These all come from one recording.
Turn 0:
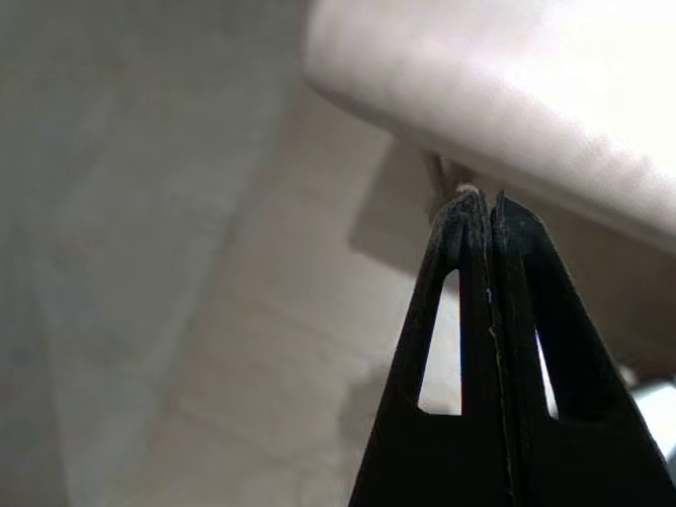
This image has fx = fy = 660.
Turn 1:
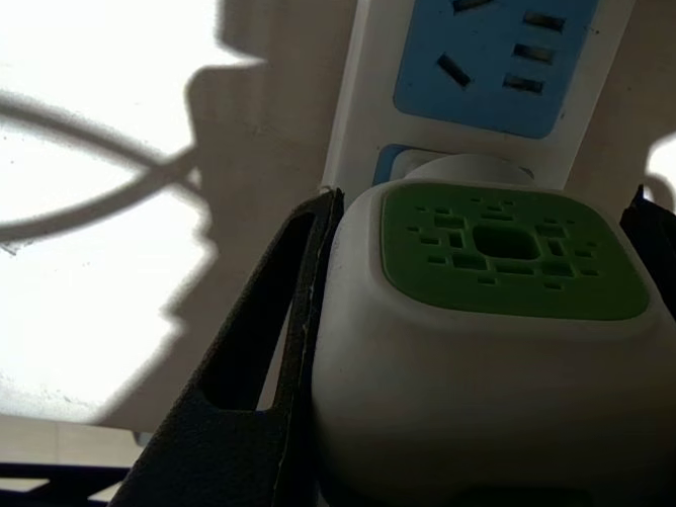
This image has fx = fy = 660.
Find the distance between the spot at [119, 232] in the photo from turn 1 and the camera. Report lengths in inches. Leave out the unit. 7.6
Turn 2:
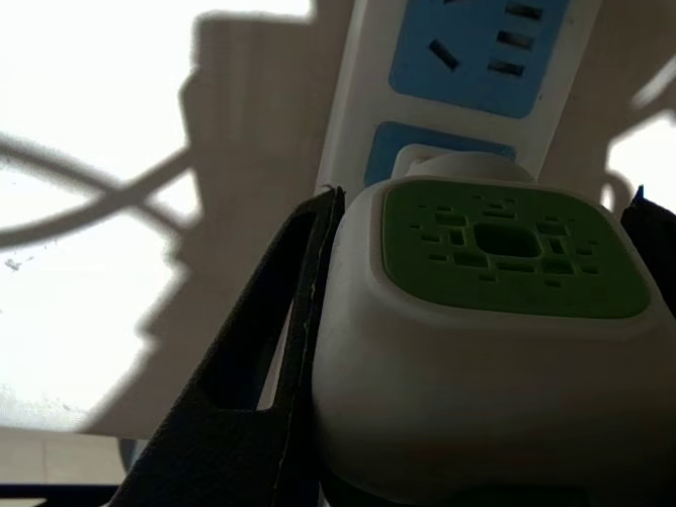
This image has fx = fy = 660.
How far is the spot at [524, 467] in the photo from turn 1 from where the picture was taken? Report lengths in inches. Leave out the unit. 2.8
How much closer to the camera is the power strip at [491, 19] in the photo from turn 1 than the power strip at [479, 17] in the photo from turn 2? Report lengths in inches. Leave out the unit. 1.8
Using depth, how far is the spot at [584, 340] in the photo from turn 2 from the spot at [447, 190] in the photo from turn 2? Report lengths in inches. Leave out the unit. 1.3
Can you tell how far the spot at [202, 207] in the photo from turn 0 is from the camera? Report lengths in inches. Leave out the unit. 41.8
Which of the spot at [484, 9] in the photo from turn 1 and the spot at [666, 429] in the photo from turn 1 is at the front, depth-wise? spot at [666, 429] in the photo from turn 1
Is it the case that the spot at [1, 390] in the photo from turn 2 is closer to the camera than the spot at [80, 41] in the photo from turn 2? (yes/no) no
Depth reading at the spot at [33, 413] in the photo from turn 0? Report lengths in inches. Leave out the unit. 43.1
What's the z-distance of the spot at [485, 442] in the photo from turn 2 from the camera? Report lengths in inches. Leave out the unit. 2.7
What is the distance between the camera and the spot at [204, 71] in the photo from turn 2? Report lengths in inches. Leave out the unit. 7.3
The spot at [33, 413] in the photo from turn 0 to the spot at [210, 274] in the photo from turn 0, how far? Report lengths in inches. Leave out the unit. 13.7
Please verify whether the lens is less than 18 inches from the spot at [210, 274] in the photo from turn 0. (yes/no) no
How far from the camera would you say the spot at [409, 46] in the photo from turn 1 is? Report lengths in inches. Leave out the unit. 4.7
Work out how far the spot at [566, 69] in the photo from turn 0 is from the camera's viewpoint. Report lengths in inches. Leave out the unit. 10.7
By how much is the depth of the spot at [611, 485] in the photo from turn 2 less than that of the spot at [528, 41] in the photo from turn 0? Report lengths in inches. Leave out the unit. 8.1
